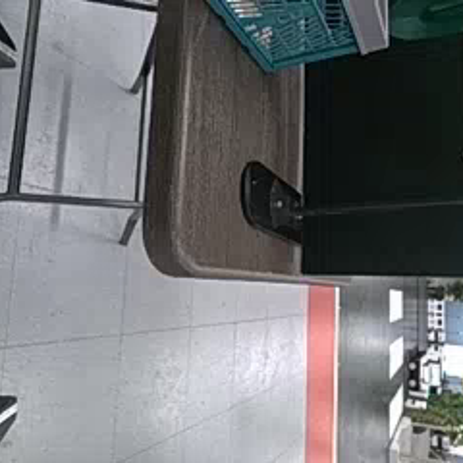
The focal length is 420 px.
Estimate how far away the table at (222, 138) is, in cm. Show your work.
Physical span: about 25.3 cm
Edges: (220, 277), (225, 28)
Span in pixels = sqrt((225 - 220)^2 + (277 - 28)^2) = 249 px
Depth = focal length * physical span / span in pixels = 420 * 25.3 / 249 = 42.7 cm
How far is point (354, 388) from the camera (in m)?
3.12
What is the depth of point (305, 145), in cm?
61.6
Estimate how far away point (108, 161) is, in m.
1.22
